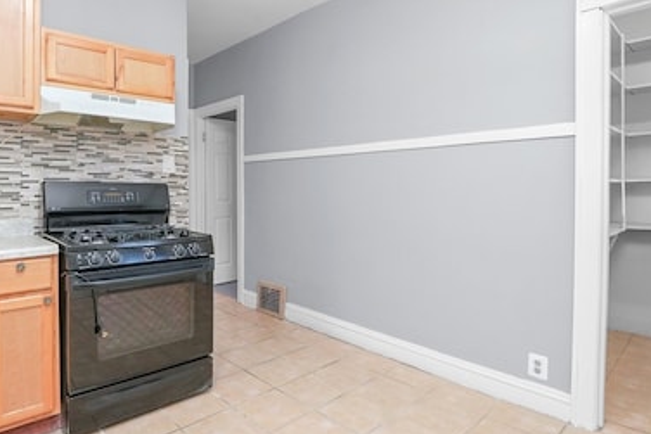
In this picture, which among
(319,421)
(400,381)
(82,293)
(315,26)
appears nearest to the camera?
(82,293)

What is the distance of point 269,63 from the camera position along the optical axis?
373cm

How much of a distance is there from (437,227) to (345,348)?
44.1 inches

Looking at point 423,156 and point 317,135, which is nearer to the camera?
point 423,156

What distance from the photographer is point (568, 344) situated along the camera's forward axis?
91.7 inches

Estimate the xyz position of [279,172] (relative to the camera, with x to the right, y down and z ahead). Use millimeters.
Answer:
(-437, -426, 3740)

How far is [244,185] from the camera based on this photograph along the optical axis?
4.09 meters

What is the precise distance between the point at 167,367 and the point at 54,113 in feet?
4.86

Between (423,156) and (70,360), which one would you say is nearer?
(70,360)

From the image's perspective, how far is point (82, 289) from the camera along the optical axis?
185 centimetres

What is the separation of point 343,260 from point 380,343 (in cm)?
63

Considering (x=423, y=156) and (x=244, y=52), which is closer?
(x=423, y=156)

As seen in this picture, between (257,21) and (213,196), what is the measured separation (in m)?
2.05

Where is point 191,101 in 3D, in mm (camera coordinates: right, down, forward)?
(-1588, -1374, 4642)

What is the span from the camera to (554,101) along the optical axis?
2.26 m

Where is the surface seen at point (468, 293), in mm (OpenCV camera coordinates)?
(808, 421, 2666)

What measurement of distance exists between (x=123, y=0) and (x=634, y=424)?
3663 mm

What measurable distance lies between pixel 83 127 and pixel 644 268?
425 centimetres

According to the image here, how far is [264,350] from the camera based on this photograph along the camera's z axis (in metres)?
3.06

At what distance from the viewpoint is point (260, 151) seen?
3895 mm

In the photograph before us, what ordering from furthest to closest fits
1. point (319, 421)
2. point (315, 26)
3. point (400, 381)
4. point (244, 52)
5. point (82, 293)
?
point (244, 52)
point (315, 26)
point (400, 381)
point (319, 421)
point (82, 293)

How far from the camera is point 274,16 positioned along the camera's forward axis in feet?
11.4

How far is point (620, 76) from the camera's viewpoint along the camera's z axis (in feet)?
9.70
